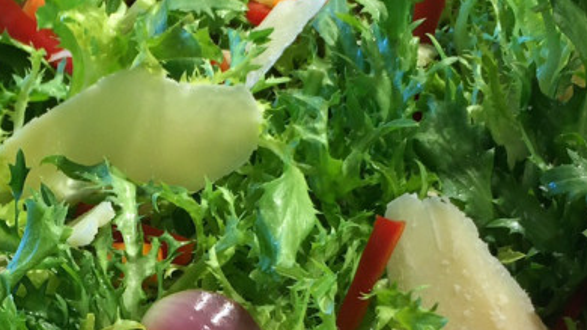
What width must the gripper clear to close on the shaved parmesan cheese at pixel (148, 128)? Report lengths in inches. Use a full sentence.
The real-world width of the shaved parmesan cheese at pixel (148, 128) is close to 1.0 in.

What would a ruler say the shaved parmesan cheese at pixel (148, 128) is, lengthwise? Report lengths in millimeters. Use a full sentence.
Judging from the image, the shaved parmesan cheese at pixel (148, 128) is about 59 mm long.

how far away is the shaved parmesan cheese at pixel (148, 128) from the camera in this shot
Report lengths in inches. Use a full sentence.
The shaved parmesan cheese at pixel (148, 128) appears at a camera distance of 16.0 in.

